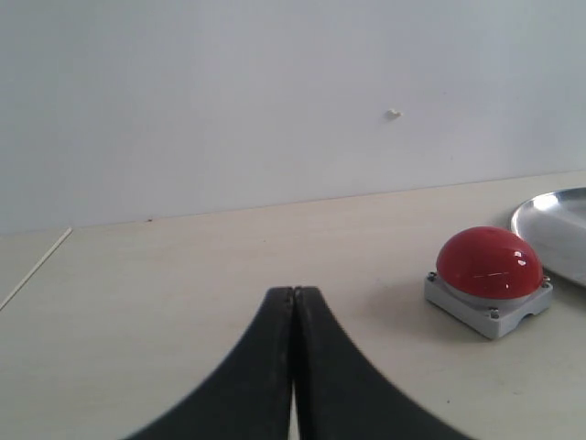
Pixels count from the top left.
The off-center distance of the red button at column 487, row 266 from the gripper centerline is 17 centimetres right.
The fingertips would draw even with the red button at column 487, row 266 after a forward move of 25 centimetres.
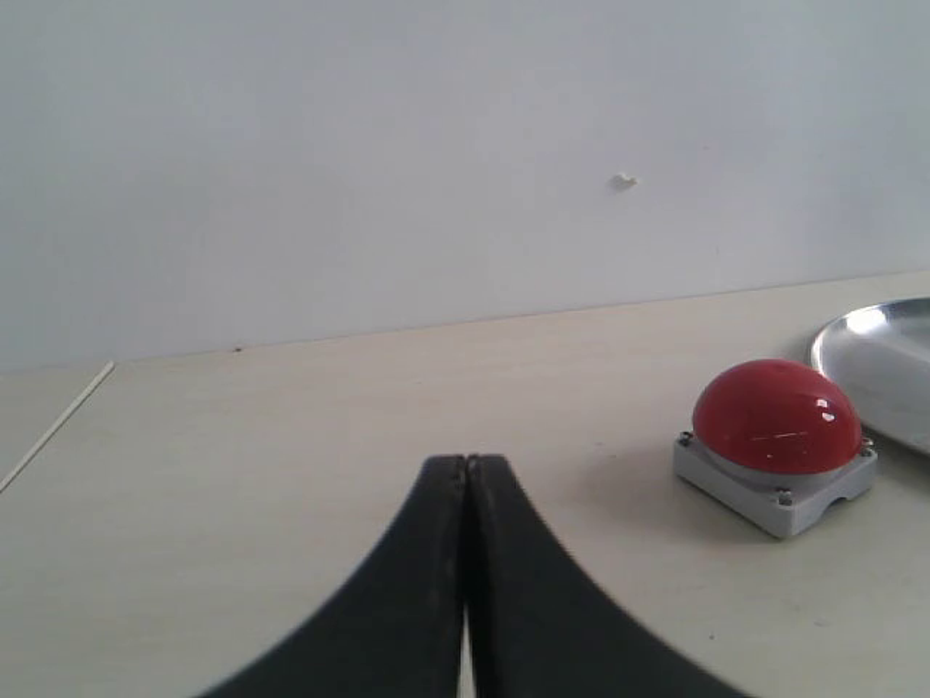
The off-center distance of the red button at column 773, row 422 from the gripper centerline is 17 centimetres right.
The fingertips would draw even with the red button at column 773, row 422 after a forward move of 25 centimetres.
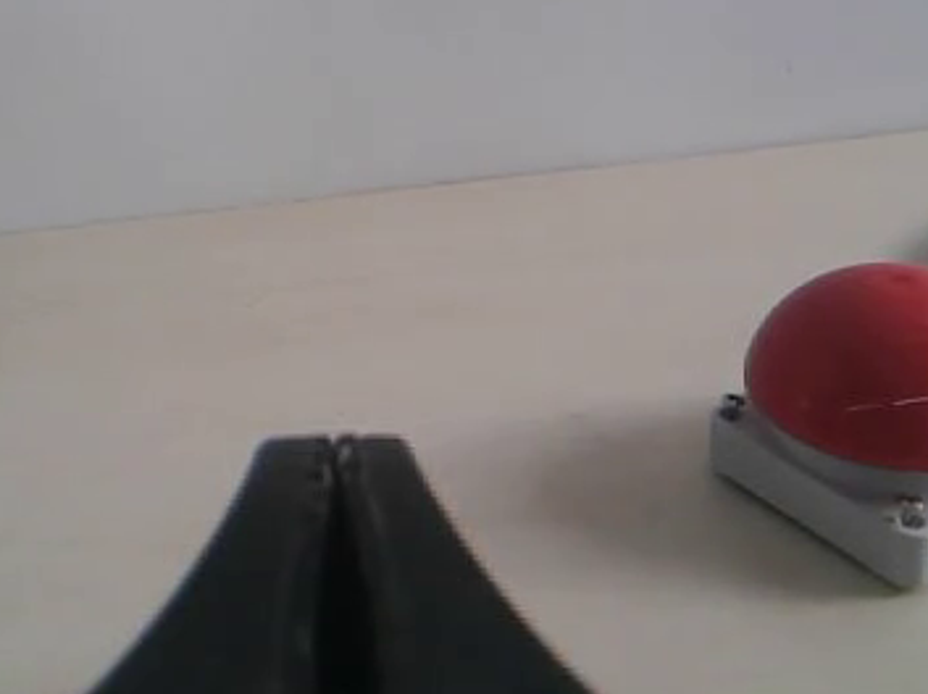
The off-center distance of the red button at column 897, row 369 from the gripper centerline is 17 centimetres right.
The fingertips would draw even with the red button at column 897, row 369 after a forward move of 25 centimetres.
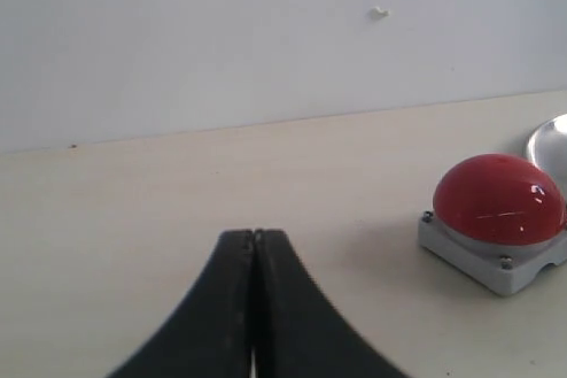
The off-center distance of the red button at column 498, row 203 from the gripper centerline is 17 centimetres right.
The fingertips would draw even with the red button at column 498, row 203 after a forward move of 25 centimetres.
